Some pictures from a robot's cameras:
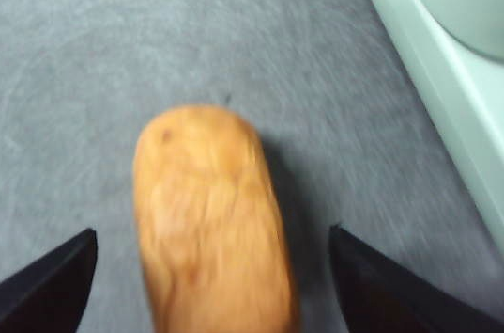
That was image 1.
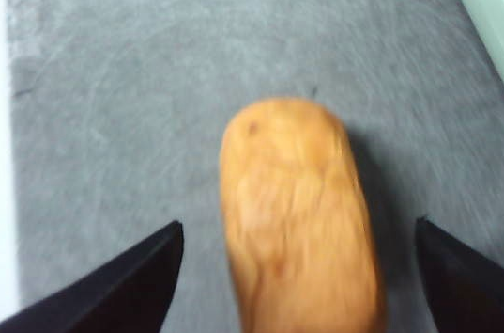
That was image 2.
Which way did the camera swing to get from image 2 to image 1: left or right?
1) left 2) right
2) right
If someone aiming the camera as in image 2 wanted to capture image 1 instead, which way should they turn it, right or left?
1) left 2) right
2) right
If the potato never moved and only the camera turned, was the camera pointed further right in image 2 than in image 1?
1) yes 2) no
2) no
